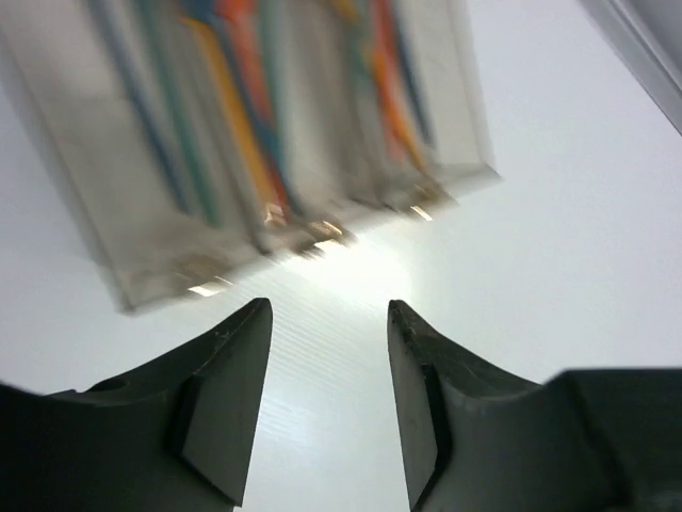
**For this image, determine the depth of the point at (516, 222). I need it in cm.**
36.6 cm

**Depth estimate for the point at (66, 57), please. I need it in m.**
0.235 m

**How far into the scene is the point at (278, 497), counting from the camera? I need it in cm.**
34.1 cm

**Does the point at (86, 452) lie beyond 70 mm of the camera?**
no

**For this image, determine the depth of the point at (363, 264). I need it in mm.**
326 mm

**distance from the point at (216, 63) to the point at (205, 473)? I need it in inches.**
9.8 in

